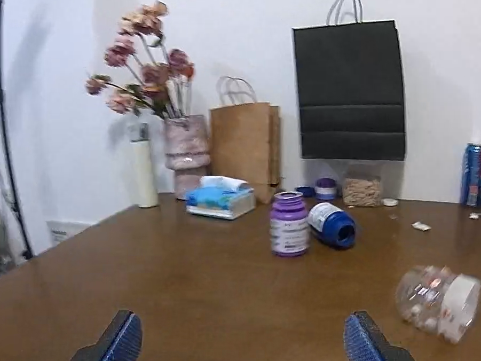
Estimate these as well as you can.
Question: Which direction must the blue plastic bottle without cap located at x=332, y=225 be moved, horizontally, to be centred in the photograph?
Answer: left

Question: Does the purple bottle span less than 10 centimeters in width?
Answer: yes

